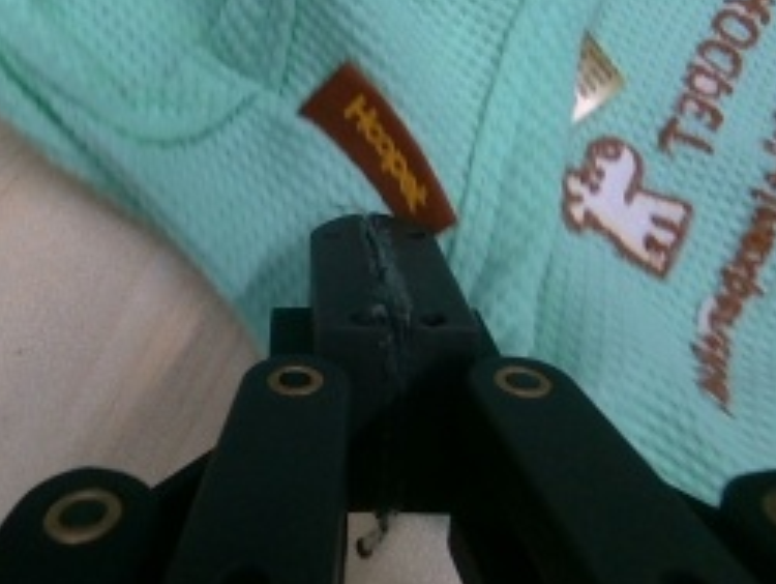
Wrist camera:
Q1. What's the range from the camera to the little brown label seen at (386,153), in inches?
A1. 3.8

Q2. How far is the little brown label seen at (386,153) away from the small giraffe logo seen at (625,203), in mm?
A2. 38

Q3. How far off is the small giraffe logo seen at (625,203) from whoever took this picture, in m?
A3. 0.102

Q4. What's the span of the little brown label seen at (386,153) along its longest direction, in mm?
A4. 28

